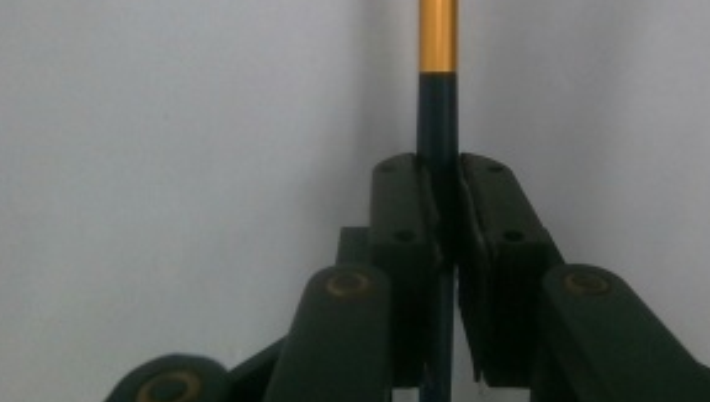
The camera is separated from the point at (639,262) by 12.1cm.
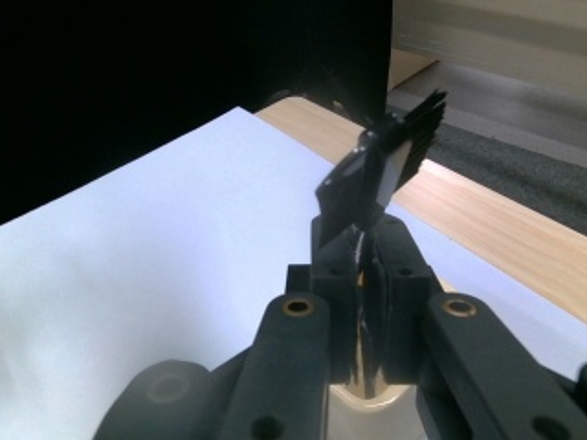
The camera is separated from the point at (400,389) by 16.9cm.
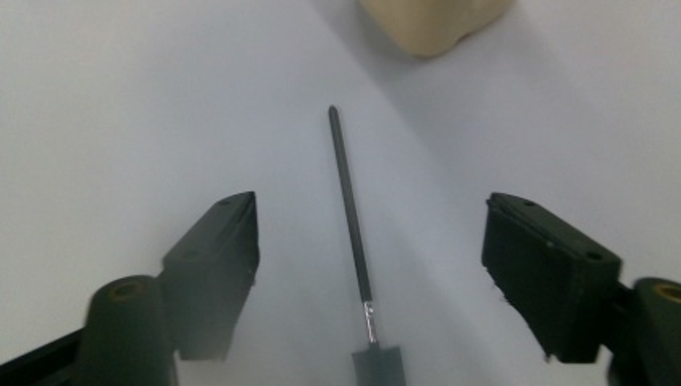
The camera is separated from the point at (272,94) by 21.9cm.
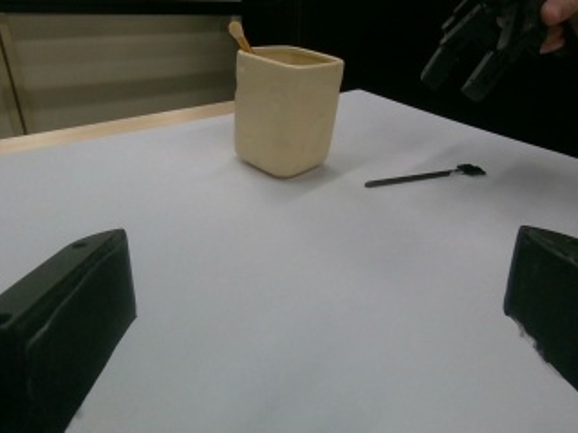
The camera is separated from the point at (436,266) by 29.8cm.
